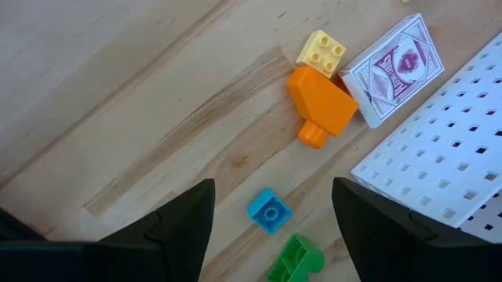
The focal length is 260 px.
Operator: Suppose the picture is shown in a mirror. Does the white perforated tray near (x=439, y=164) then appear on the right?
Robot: no
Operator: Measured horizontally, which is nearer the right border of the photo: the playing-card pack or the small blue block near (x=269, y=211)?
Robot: the playing-card pack
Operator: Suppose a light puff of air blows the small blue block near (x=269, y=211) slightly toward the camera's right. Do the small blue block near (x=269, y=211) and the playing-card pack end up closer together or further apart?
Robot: closer together
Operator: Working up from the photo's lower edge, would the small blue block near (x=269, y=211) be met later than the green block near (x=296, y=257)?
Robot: yes
